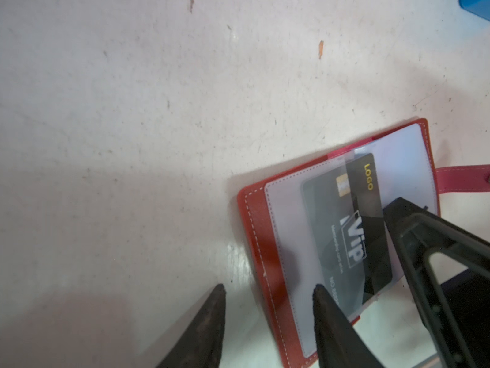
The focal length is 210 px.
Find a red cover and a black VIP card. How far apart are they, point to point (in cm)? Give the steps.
Red cover: at (464, 178), depth: about 14.8 cm
Black VIP card: at (340, 194), depth: about 11.5 cm
Offset in the image plane: about 10.2 cm
Depth offset = 14.8 - 11.5 = 3.3 cm
Total distance = sqrt(offset in the image plane^2 + depth offset^2) = sqrt(10.2^2 + 3.3^2) = 10.7 cm
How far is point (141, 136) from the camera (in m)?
0.079
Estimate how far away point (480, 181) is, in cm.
14.3
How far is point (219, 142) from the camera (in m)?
0.092
